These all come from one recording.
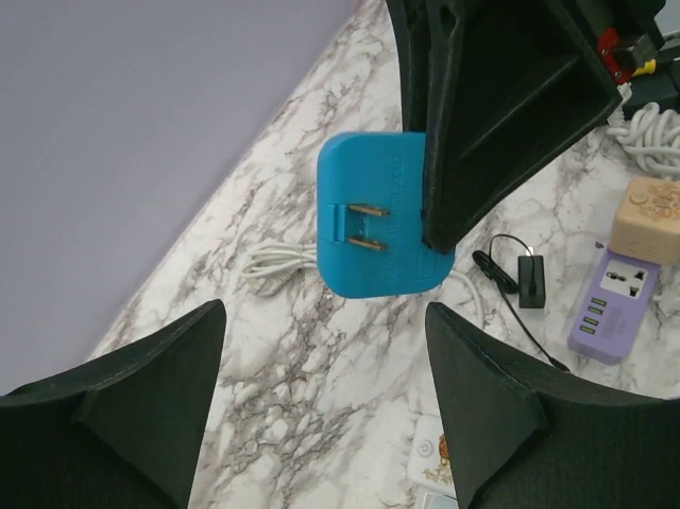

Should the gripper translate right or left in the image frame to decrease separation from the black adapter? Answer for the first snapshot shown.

right

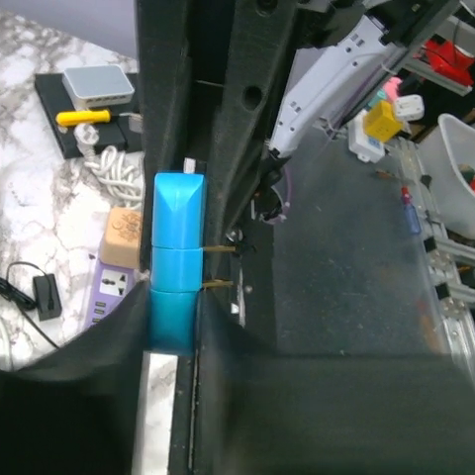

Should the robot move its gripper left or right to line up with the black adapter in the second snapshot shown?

left

